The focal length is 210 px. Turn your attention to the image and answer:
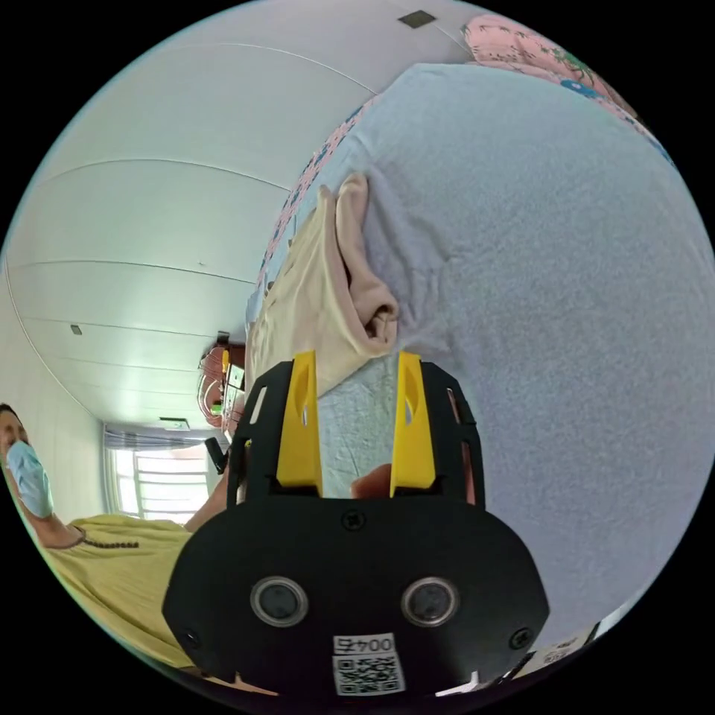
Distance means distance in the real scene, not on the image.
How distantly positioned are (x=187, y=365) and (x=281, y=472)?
6.227ft

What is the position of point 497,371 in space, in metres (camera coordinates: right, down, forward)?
(0.093, 0.005, 0.118)

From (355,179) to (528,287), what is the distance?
0.913 feet

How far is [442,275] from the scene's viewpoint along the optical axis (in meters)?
0.15

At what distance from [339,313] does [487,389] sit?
134 millimetres

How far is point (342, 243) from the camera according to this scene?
8.21 inches

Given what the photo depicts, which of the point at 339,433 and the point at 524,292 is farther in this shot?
the point at 339,433

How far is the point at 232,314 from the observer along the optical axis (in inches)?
44.57

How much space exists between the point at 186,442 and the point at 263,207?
3364 mm

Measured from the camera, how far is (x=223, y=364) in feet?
4.65

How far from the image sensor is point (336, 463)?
0.26 meters

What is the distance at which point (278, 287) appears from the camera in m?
0.45

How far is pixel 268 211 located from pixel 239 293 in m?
0.50

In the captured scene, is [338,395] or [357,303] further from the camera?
[338,395]

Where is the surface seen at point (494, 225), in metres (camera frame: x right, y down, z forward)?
(0.105, -0.105, 0.116)

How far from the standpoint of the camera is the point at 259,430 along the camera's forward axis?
0.07m

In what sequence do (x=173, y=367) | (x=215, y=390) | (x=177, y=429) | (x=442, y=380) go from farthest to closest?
1. (x=177, y=429)
2. (x=215, y=390)
3. (x=173, y=367)
4. (x=442, y=380)

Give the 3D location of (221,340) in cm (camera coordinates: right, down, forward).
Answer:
(-96.1, -16.2, 128.1)

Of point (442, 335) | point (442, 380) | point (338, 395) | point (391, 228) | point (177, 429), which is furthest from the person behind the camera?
point (177, 429)

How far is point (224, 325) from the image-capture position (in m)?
1.18

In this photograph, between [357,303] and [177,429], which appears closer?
[357,303]

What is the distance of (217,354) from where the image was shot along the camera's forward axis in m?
1.30

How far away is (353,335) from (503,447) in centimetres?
14.2
